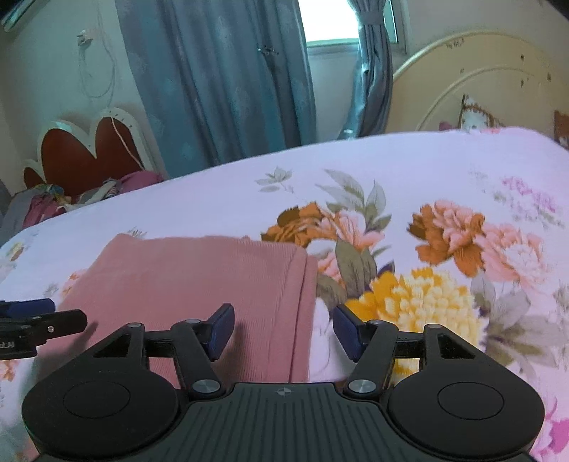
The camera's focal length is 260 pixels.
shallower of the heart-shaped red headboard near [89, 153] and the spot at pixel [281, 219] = the spot at pixel [281, 219]
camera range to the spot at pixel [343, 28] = 88.8 cm
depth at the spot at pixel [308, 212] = 31.3 cm
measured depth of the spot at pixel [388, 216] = 27.8 cm
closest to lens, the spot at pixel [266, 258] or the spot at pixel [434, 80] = the spot at pixel [266, 258]
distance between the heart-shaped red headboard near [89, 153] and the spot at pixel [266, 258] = 167.1 cm
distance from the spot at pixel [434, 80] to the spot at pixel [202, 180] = 118.6 cm
